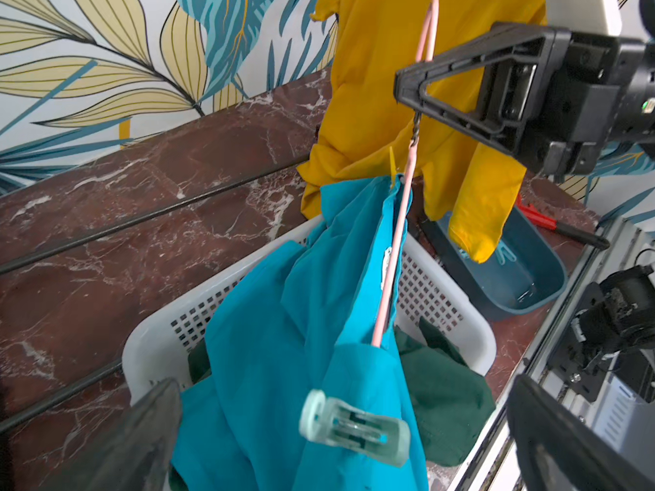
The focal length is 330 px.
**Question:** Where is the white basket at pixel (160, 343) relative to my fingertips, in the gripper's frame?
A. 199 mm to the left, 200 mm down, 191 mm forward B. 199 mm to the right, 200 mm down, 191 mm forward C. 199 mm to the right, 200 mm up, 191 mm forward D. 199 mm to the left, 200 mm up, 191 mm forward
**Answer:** A

